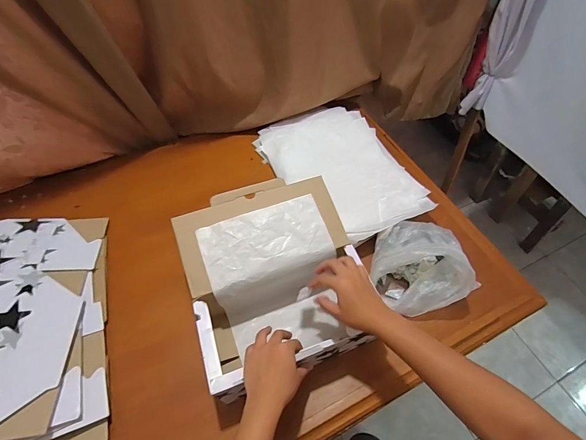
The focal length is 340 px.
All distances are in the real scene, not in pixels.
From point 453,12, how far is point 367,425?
133.8cm

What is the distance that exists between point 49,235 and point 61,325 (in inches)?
8.86

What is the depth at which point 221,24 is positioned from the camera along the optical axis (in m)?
0.713

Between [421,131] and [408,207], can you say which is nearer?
[408,207]

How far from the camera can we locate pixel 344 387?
1.805 ft

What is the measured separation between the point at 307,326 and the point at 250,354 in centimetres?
14.4

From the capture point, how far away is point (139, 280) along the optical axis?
0.701m

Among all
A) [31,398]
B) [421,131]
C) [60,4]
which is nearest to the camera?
[31,398]

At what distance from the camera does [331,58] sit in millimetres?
840

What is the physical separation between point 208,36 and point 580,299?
5.980ft

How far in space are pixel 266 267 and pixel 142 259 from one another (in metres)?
0.308

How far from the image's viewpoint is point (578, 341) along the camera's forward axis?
4.202 ft

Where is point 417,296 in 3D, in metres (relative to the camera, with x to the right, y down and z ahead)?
(0.227, 0.139, 0.597)

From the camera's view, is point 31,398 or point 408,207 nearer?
point 31,398

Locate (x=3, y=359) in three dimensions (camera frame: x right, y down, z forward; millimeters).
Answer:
(-442, 214, 558)

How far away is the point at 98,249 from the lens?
2.397 feet

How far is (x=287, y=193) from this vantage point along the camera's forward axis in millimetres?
630

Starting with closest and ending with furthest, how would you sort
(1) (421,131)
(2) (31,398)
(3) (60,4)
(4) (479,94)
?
(2) (31,398) < (3) (60,4) < (4) (479,94) < (1) (421,131)

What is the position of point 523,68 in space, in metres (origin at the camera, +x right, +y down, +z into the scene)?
(0.662, -0.434, 0.921)

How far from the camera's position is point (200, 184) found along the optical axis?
862 millimetres

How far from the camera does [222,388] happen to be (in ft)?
1.575

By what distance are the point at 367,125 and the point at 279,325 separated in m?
0.575

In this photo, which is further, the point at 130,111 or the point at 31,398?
the point at 130,111
